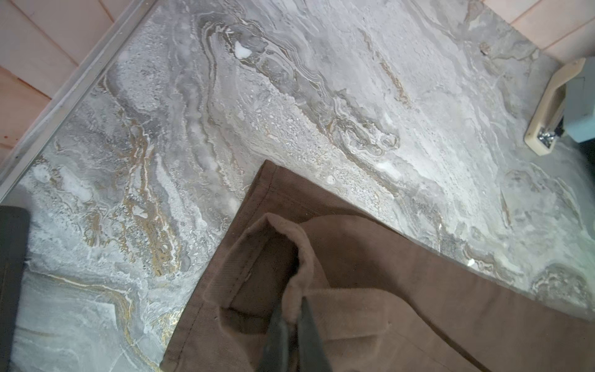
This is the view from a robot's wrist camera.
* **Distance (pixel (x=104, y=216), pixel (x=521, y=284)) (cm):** 51.6
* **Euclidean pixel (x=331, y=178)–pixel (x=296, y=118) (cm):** 8.1
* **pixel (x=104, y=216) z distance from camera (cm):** 20.3
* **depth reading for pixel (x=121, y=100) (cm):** 21.9
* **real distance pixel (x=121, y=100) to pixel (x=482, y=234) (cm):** 46.7
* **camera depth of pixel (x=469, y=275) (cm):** 25.8
